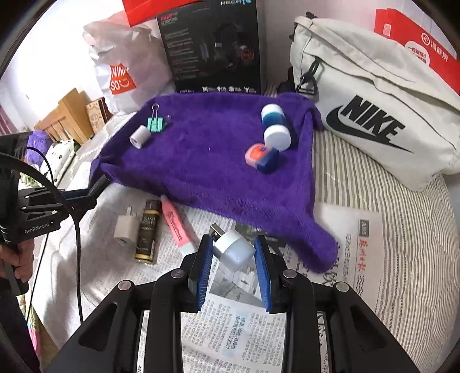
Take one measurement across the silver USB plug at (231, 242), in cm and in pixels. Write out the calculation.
True size ≈ 2.2 cm
Edges: (216, 257), (240, 234)
Size in pixels = √((240 − 216)² + (257 − 234)²) = 33 px
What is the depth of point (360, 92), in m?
0.16
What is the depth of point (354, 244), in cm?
15.2
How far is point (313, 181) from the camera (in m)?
0.17
